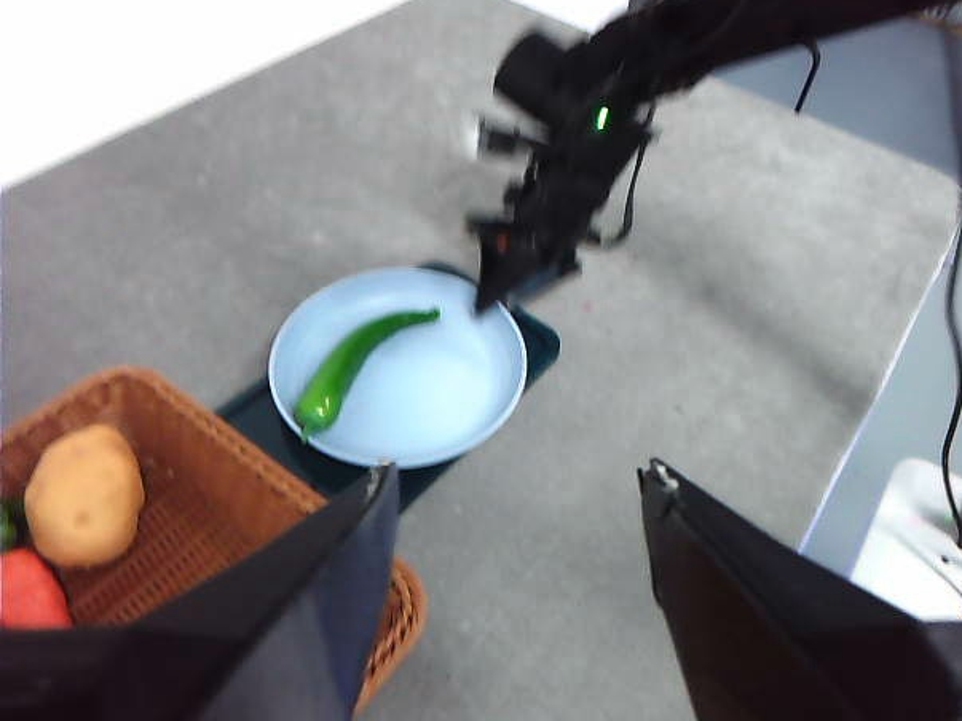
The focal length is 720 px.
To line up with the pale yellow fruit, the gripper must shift left.
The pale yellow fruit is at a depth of 442 millimetres.
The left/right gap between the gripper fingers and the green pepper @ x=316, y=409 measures 155 millimetres left.
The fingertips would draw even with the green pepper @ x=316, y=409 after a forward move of 379 millimetres.
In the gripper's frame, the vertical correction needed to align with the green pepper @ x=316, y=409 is 169 millimetres down.
